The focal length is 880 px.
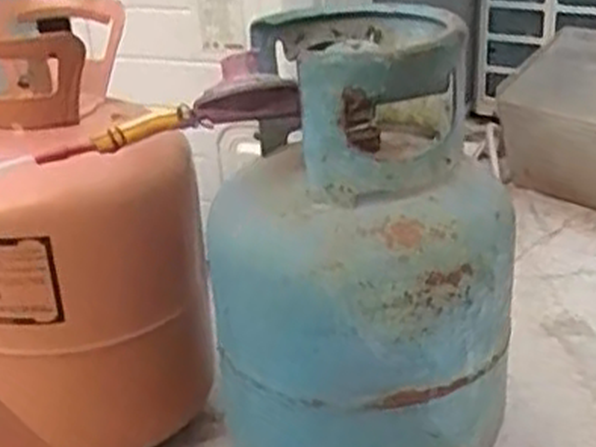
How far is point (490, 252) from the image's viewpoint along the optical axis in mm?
640

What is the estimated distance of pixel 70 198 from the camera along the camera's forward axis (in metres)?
0.816

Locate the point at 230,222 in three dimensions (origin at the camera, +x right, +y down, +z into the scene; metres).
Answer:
(-0.048, 0.000, 0.642)

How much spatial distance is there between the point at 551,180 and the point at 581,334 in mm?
438

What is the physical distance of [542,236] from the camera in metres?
1.275

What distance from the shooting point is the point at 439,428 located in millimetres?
669

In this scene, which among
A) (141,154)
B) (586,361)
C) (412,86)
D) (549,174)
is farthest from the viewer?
(549,174)

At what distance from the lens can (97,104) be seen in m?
0.810

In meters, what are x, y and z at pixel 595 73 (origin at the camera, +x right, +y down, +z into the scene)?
(0.497, -0.252, 1.464)

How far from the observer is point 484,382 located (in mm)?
688

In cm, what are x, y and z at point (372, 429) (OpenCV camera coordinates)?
(5.6, 15.5, 65.6)

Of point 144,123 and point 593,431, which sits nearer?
point 144,123

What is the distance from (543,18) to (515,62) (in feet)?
0.342

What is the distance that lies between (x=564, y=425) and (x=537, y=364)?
0.401 feet

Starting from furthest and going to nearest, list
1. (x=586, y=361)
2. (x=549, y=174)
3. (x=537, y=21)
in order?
(x=537, y=21) > (x=549, y=174) > (x=586, y=361)

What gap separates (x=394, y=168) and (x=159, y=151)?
28.9 cm

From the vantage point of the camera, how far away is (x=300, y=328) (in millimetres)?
627

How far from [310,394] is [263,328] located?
61 millimetres

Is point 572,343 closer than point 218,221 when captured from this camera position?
No

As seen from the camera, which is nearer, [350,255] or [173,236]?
[350,255]

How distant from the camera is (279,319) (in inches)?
25.16

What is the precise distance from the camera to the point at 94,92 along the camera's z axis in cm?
81.5

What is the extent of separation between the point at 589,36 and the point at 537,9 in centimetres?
16.1
